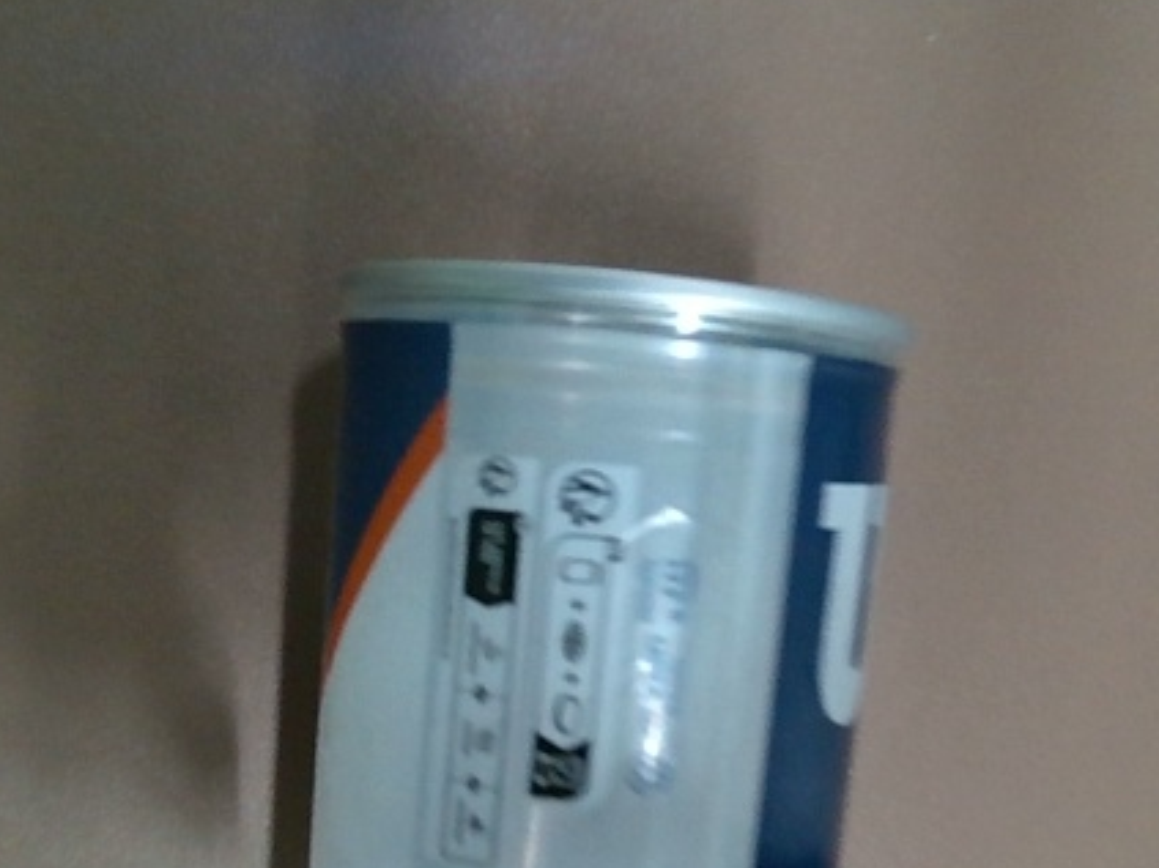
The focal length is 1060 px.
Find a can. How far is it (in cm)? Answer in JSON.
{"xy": [612, 491], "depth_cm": 12.0}
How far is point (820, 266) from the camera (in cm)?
19.5
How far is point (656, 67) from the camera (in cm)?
18.2
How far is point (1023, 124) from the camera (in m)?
0.20
